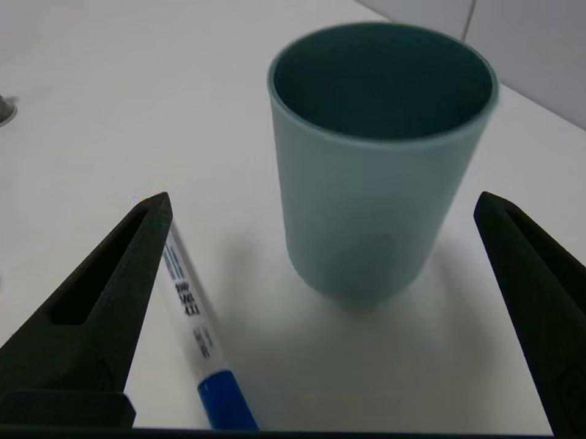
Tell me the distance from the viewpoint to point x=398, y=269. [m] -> About 0.183 m
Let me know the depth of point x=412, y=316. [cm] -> About 19.3 cm
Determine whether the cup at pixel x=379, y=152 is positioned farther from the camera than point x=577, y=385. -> Yes
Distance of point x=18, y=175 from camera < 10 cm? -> No
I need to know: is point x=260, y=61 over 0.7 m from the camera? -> No
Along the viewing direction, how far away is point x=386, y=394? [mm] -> About 170 mm
